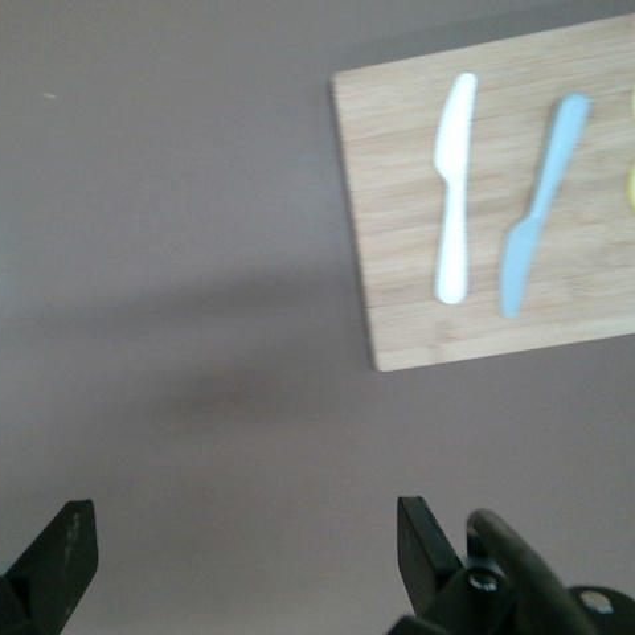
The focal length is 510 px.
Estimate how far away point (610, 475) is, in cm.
44.0
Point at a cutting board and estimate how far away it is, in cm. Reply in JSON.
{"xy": [613, 271], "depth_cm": 40.3}
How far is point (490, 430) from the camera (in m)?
0.440
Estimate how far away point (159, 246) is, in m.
0.429
